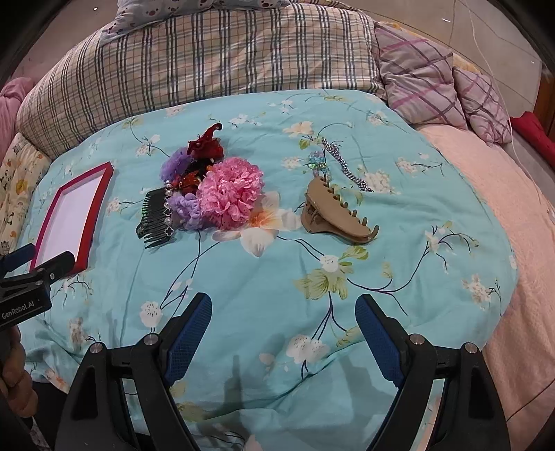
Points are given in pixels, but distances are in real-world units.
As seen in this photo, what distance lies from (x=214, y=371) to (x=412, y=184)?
1.199 feet

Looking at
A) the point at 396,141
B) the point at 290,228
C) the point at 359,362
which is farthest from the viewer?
the point at 396,141

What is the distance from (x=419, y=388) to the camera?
45 mm

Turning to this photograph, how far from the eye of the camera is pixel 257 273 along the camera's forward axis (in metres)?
0.205

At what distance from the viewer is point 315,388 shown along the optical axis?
0.143 m

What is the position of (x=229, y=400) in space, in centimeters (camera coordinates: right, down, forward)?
(-4.6, 14.2, 14.4)

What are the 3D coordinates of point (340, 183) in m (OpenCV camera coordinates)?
(0.087, -0.081, 0.301)

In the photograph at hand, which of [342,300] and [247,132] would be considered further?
[247,132]

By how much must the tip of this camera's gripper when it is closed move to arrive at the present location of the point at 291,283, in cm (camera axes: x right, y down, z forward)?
(0.9, 0.6, 6.7)

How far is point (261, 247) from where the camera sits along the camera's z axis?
0.222 meters

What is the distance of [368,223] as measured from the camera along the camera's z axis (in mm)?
245

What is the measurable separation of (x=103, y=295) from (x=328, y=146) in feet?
1.450

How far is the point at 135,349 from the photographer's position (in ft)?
0.201

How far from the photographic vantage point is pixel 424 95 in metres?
0.457

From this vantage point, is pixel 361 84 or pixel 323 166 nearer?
pixel 323 166

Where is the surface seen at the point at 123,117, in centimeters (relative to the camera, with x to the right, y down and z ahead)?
(-49.1, -37.4, 45.0)

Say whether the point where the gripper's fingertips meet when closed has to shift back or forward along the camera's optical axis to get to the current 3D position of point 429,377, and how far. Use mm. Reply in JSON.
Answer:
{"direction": "back", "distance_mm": 82}

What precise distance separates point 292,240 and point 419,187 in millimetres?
235

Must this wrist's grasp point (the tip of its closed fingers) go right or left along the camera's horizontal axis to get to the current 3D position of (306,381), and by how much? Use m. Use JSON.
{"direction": "right", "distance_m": 0.020}

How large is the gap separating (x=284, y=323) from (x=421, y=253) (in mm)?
175

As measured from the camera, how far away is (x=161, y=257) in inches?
9.19

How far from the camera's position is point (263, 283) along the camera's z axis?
0.198m

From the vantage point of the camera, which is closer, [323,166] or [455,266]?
[455,266]

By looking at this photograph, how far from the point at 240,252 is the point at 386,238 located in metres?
0.163

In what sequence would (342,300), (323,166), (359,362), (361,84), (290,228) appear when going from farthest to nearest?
1. (361,84)
2. (323,166)
3. (290,228)
4. (342,300)
5. (359,362)

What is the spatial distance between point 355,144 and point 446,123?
20.86 inches

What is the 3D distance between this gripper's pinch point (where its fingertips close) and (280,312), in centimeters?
6.0
